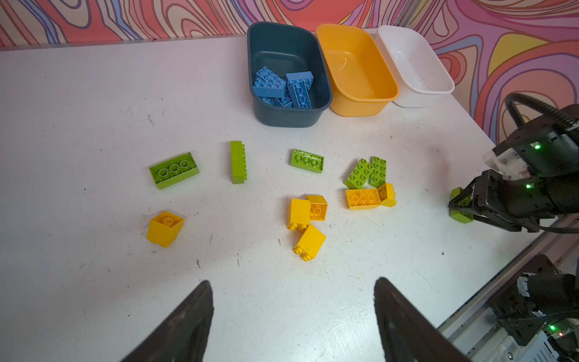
Prompt: Going left to right through the image, is the blue lego at (298, 92) the first of the green lego at (178, 169) and the blue lego at (298, 92) you would count?
Response: no

Prompt: If the green lego at (178, 169) and the blue lego at (298, 92) were packed in a box in reverse order from how the photo shows them, which side would the green lego at (178, 169) be on, right or left?
Response: right

Prompt: If the photo were read like a map with north at the top, which of the green lego at (178, 169) or the blue lego at (298, 92) would be further north?
Response: the blue lego

